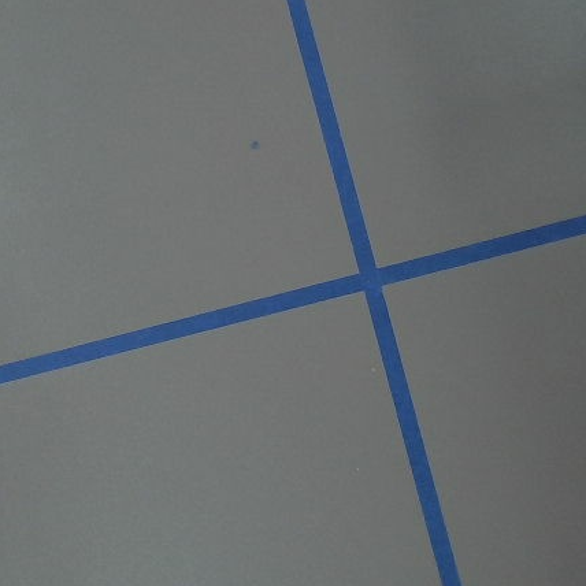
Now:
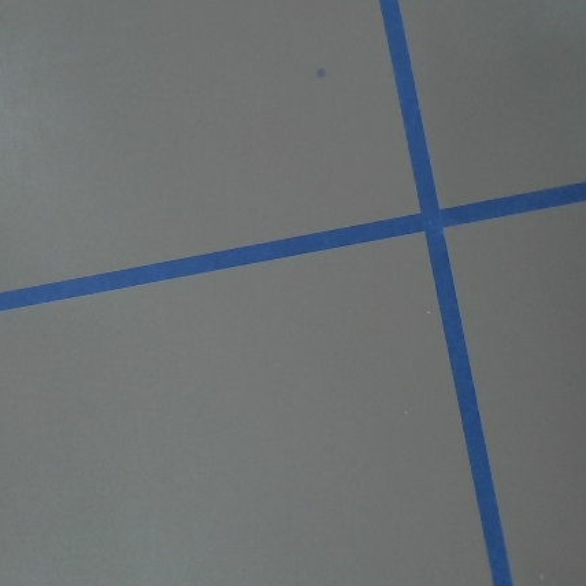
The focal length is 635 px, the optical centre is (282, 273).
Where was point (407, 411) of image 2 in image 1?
[359, 467]
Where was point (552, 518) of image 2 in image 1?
[508, 564]
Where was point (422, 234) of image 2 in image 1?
[362, 294]
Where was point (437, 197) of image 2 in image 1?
[373, 257]
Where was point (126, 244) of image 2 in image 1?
[77, 321]
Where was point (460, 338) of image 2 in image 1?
[406, 393]
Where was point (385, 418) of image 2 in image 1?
[338, 475]
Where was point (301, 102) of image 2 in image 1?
[237, 173]
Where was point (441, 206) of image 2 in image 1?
[378, 265]
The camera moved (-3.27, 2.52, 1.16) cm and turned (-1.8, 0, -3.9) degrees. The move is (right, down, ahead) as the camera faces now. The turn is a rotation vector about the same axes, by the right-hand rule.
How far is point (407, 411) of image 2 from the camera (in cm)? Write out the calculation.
Same point in image 1: (359, 467)
Lens distortion: small
With the camera's turn undone = (359, 467) rotated by (1.8, 0, 3.9) degrees = (346, 450)
Parallax in x = 346 - 407 = -61 px
Pixels from centre = 346 - 282 = 64 px
Depth = (focal length * move right - pixels from centre * move ahead) / parallax = (635 * (-3.27) - 64 * 1.16) / (-61) = (-2076.45 - 74.24) / (-61) = -2150.69 / (-61) = 35.3 cm
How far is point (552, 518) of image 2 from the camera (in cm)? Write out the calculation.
Same point in image 1: (508, 564)
Lens distortion: small
With the camera's turn undone = (508, 564) rotated by (1.8, 0, 3.9) degrees = (485, 555)
Parallax in x = 485 - 552 = -67 px
Pixels from centre = 485 - 282 = 203 px
Depth = (focal length * move right - pixels from centre * move ahead) / parallax = (635 * (-3.27) - 203 * 1.16) / (-67) = (-2076.45 - 235.48) / (-67) = -2311.93 / (-67) = 34.5 cm
